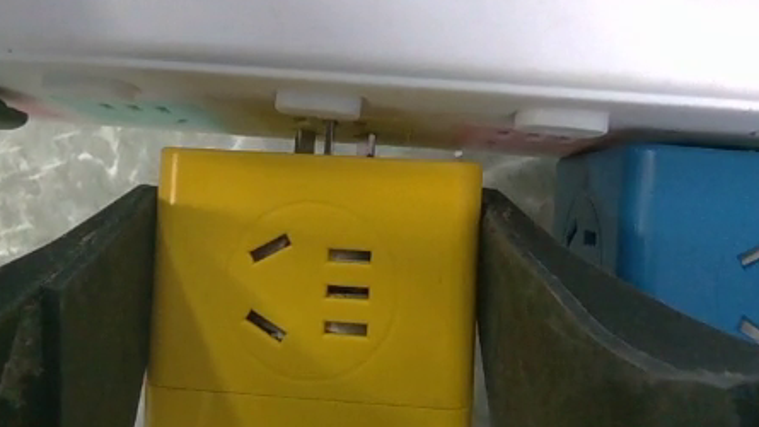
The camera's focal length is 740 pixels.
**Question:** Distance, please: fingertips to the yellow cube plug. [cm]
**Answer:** 3.4 cm

